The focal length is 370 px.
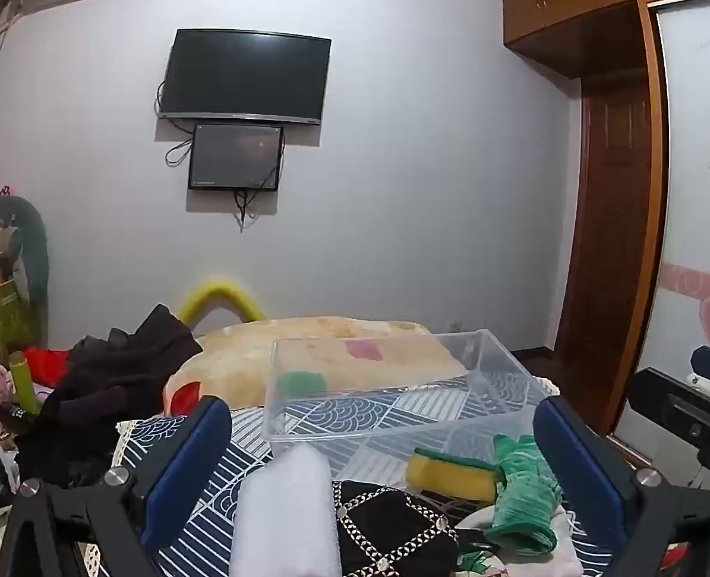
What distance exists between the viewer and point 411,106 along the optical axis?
5.414 ft

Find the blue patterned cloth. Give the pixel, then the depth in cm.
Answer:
(195, 538), 21.7 cm

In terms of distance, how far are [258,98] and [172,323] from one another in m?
1.027

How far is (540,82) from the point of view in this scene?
1837 mm

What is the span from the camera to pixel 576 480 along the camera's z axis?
2.84 inches

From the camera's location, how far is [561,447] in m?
0.083

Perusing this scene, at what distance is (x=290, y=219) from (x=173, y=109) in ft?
2.434

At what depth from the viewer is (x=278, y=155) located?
1.465 meters

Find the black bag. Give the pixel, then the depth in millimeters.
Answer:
(392, 542), 189 millimeters

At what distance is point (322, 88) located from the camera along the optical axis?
145.3cm

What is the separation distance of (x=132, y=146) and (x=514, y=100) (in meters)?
2.045

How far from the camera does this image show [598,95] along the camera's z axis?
1.741 m

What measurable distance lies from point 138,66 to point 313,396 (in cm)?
167.5

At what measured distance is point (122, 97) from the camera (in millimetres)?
1227

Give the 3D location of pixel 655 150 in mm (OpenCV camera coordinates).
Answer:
(1116, -538, 955)

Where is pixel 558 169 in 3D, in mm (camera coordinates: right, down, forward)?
(1310, -786, 2021)

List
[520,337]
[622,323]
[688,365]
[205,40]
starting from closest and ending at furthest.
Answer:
[688,365]
[205,40]
[622,323]
[520,337]

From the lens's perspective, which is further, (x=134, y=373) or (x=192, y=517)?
(x=134, y=373)
